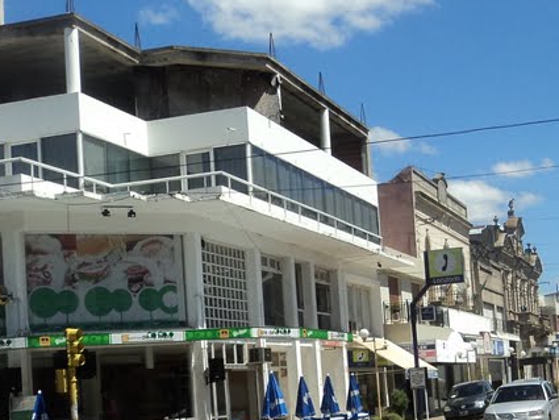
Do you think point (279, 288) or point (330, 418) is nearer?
point (330, 418)

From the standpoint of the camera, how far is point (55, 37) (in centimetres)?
2990

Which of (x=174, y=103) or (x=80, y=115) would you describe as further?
(x=174, y=103)

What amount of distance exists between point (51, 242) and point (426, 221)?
2865 cm

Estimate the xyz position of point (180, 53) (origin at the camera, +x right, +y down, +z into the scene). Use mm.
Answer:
(-3119, -5010, 32914)

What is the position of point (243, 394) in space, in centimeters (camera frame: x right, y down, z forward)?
(-119, 609, 3200)

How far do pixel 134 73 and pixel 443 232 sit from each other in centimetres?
2652

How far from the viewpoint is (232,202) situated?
2673 cm

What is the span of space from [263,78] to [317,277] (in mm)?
7634

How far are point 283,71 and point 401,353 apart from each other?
13335mm

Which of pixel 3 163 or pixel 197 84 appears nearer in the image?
pixel 3 163

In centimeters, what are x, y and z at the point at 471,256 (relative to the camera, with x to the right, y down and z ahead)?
(1224, 287, 6111)

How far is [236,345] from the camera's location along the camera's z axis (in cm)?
2963

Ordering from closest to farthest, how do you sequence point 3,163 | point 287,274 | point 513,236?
point 3,163 → point 287,274 → point 513,236

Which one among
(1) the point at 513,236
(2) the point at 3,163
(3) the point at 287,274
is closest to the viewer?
(2) the point at 3,163

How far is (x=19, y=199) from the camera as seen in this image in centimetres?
2534

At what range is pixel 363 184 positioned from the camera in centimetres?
3998

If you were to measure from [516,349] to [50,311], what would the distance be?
51085mm

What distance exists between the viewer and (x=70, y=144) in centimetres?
2796

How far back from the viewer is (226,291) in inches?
1169

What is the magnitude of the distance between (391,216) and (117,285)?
24.7 m

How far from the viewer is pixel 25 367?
26.6 metres

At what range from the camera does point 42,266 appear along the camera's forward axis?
2746 cm
